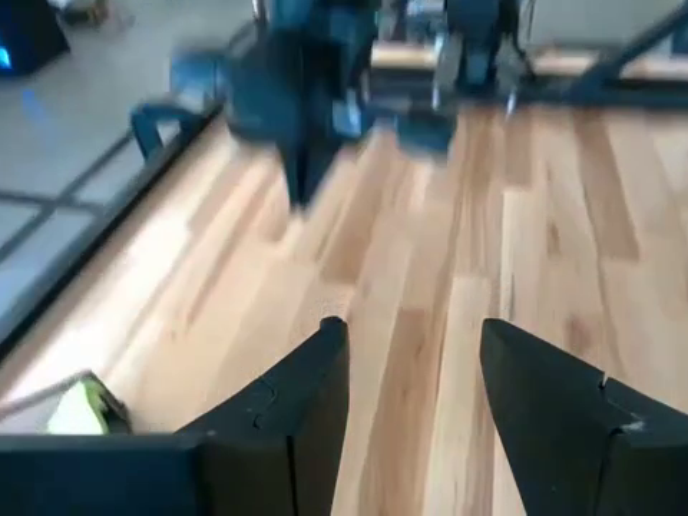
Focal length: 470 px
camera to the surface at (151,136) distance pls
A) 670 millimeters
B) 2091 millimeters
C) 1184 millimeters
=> A
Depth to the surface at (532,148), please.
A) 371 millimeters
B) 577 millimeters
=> B
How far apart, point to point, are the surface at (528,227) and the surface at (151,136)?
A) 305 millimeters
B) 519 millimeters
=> B
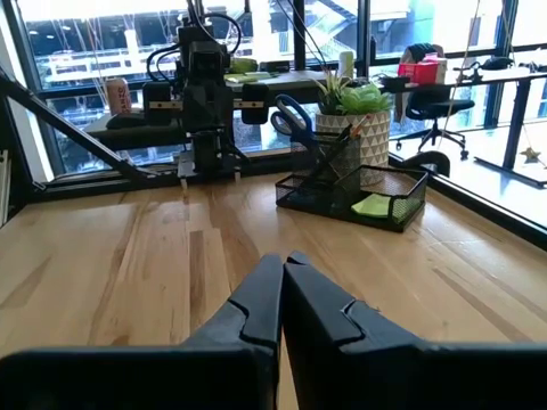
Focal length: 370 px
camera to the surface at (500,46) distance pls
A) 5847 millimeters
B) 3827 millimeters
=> B
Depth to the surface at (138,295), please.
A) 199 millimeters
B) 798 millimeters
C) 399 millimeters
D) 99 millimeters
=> C
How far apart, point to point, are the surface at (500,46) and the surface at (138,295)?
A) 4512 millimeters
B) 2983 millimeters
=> A
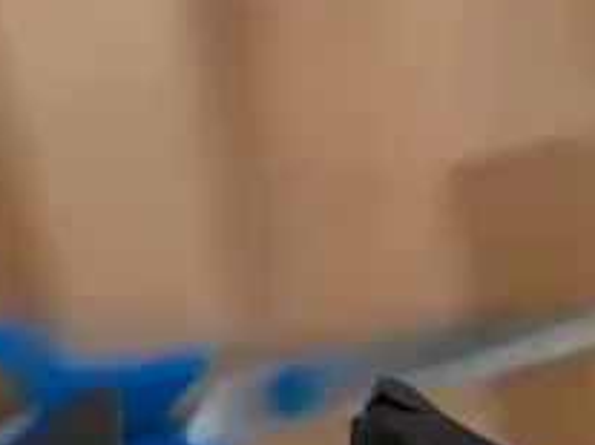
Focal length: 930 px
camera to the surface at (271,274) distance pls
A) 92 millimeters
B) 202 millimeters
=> B
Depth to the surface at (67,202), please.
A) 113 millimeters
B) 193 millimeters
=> B
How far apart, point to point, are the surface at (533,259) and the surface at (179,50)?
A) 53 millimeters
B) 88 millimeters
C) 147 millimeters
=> B
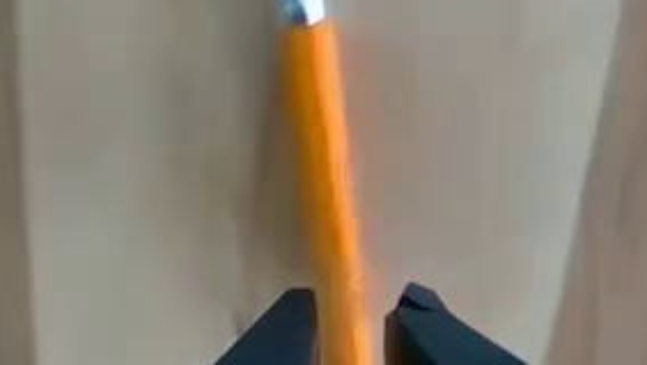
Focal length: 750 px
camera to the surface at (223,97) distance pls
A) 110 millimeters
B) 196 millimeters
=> A
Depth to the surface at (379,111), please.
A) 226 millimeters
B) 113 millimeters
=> B
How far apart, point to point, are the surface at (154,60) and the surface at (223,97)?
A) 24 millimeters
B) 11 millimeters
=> B
